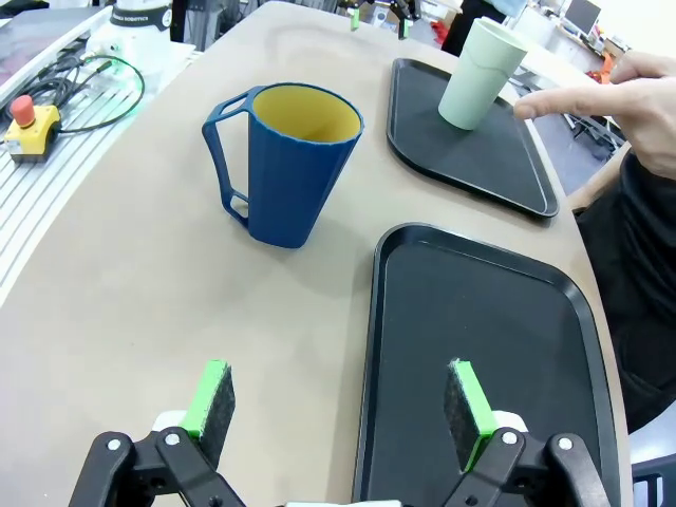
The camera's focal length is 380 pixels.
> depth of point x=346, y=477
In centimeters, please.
Depth: 22.4 cm.
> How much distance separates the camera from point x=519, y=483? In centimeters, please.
About 8.6 cm.
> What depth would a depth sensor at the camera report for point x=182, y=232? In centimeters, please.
That's 29.9 cm.
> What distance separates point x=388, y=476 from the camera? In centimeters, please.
It's 22.8 cm away.
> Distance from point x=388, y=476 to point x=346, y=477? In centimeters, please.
I'd say 2.8 cm.
